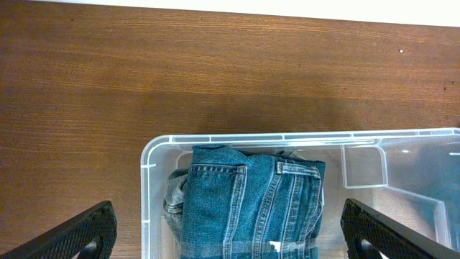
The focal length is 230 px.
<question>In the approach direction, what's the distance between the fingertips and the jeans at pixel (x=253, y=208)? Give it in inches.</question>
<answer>5.3 in</answer>
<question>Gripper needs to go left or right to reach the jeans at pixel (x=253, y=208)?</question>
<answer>Right</answer>
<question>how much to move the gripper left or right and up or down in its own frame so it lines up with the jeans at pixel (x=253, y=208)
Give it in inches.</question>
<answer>1.1 in to the right, 5.2 in down</answer>
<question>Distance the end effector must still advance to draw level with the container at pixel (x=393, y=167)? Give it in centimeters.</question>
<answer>26.7 cm</answer>
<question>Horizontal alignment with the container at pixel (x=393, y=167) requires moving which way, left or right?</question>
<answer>Right</answer>
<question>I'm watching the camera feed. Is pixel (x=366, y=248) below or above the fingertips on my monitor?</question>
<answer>Below</answer>
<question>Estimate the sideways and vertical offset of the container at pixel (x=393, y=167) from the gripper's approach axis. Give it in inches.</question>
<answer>11.3 in to the right, 6.6 in down</answer>
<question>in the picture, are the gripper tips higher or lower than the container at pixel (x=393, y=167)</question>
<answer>Lower</answer>
